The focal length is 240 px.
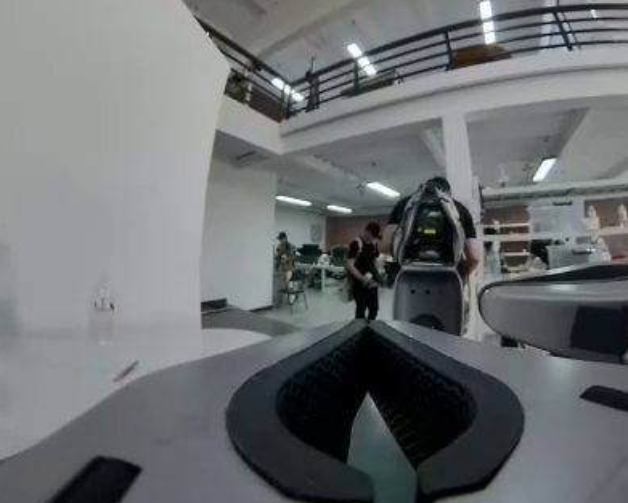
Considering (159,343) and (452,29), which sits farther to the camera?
(452,29)

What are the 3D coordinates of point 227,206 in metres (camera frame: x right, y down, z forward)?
(-1.508, -0.738, 4.107)

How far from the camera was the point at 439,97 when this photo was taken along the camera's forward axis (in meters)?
1.927

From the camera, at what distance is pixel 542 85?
1.266 m

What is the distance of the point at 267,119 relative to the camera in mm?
3335

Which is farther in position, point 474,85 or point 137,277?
point 474,85

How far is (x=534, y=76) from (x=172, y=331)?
3.210 metres

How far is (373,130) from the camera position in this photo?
247.2cm

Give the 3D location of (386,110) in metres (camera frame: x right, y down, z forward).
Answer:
(0.784, -1.582, 2.327)

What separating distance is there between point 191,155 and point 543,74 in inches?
112.58

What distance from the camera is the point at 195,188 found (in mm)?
1021

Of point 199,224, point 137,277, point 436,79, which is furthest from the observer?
point 436,79

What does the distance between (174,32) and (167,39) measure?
54mm

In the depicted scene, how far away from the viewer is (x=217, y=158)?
384.3cm

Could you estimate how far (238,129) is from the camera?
9.831 ft

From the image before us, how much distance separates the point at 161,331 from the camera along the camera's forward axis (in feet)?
2.999

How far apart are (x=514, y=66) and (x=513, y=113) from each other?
46.3 cm
